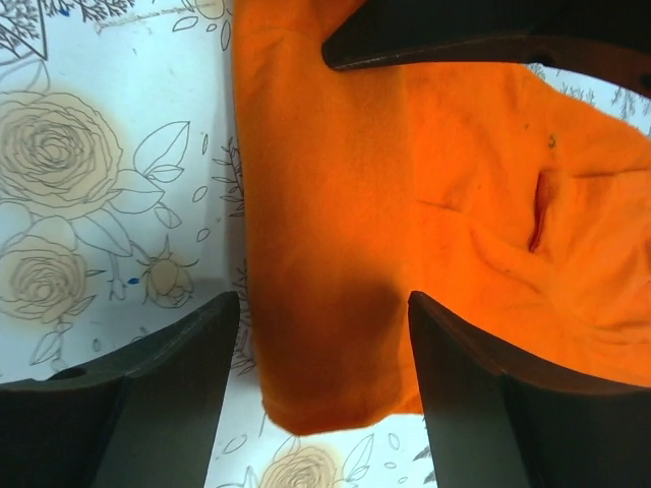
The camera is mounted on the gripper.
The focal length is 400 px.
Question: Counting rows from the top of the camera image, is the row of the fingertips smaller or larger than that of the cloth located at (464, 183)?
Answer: larger

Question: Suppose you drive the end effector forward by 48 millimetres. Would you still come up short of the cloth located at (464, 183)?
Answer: yes

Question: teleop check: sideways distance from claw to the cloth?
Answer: 75 millimetres to the right

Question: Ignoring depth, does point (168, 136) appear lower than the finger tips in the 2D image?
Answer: no

